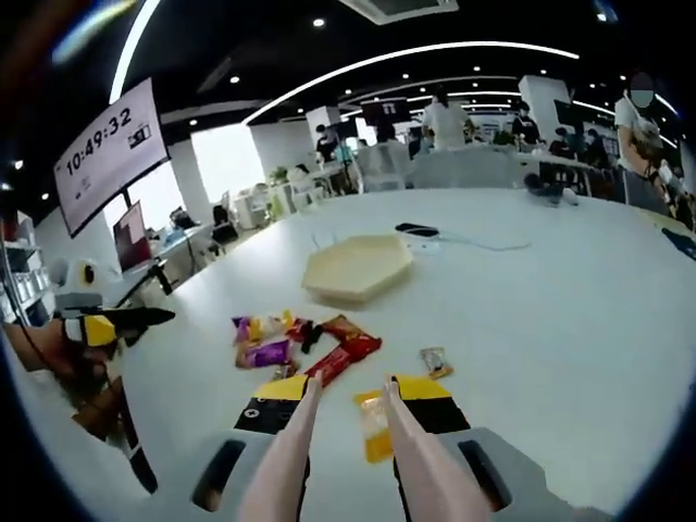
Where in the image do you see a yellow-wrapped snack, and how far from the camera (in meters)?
[376, 426], 0.179 meters

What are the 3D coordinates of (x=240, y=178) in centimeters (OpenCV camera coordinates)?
(-266.0, -217.9, 475.0)

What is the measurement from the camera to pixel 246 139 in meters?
4.66

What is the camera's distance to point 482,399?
0.560 ft

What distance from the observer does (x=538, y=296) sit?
10.10 inches

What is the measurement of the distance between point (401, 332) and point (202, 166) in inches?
215.27

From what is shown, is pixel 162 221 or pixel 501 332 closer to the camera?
pixel 501 332

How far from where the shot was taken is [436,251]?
1.449 ft

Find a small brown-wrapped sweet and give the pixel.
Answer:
[436,361]

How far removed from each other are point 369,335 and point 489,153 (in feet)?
3.30

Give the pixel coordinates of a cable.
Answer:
(485, 246)

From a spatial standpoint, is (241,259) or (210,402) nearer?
(210,402)

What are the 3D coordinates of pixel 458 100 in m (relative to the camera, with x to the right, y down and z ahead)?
(2.736, -4.367, 4.271)

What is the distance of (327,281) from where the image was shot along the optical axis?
1.404ft

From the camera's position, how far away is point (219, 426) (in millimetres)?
192

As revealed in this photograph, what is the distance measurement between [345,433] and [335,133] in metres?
4.28

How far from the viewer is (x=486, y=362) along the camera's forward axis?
20.5 cm

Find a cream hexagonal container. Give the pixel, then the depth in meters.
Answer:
(357, 266), 0.448 meters

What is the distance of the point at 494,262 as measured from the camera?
1.179 feet

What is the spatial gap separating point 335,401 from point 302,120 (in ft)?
24.71
